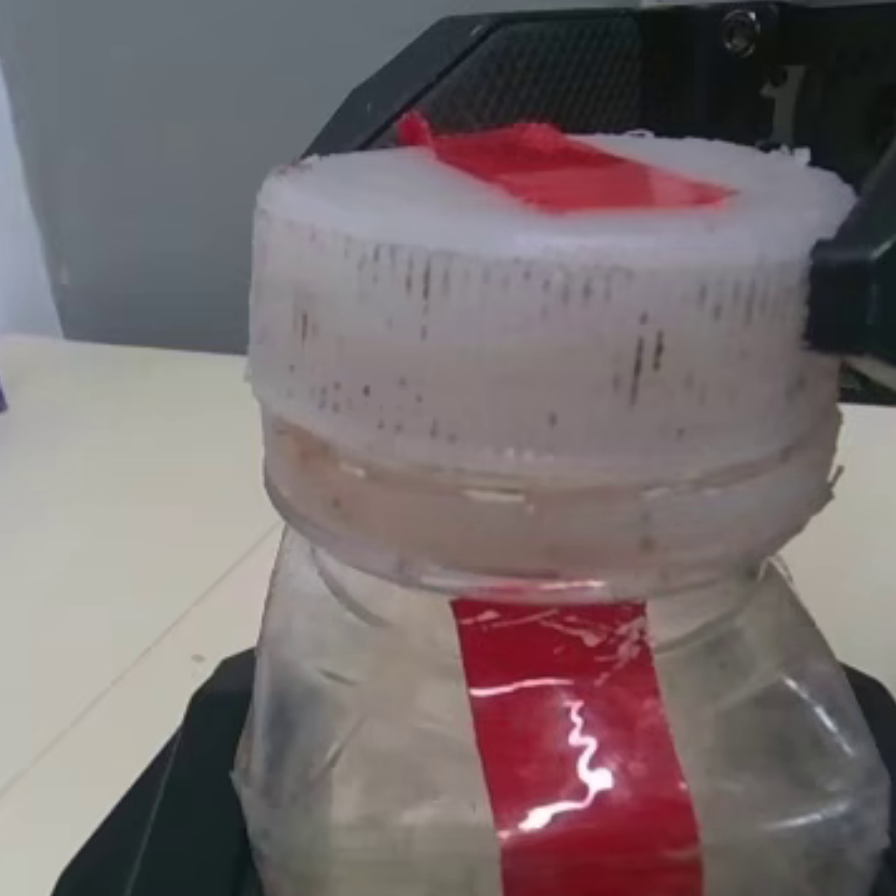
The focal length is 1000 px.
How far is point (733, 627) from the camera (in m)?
0.063
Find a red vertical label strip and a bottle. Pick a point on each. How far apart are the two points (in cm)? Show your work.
Red vertical label strip: at (597, 831), depth ~ 5.7 cm
Bottle: at (474, 489), depth ~ 5.8 cm
Difference across the image ~ 2.1 cm
Depth difference = 5.8 - 5.7 = 0.1 cm
Total distance = sqrt(difference across the image**2 + depth difference**2) = sqrt(2.1**2 + 0.1**2) = 2.1 cm
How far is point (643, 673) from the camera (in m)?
0.061
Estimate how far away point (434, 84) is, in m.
0.104
